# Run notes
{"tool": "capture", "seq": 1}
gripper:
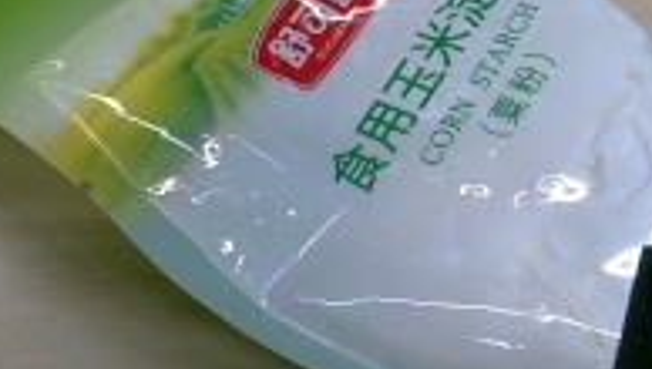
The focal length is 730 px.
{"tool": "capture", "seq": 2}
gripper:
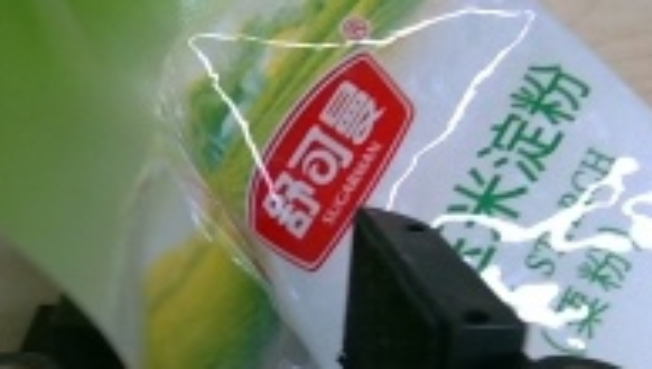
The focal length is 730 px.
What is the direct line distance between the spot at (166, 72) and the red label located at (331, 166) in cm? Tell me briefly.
The distance is about 3.2 cm.
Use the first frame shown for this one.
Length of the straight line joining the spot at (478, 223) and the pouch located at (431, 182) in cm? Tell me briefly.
Somewhere around 1.3 cm.
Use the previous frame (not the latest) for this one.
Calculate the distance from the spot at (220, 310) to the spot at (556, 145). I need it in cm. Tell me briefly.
~7.7 cm
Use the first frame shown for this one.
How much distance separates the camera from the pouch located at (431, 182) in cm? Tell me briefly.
The camera is 15.7 cm from the pouch located at (431, 182).
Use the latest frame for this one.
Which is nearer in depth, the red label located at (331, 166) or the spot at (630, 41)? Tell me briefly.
It's the red label located at (331, 166).
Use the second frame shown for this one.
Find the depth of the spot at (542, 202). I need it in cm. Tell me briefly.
13.1 cm from the camera.
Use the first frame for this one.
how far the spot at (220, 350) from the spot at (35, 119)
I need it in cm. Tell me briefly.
I'd say 6.2 cm.
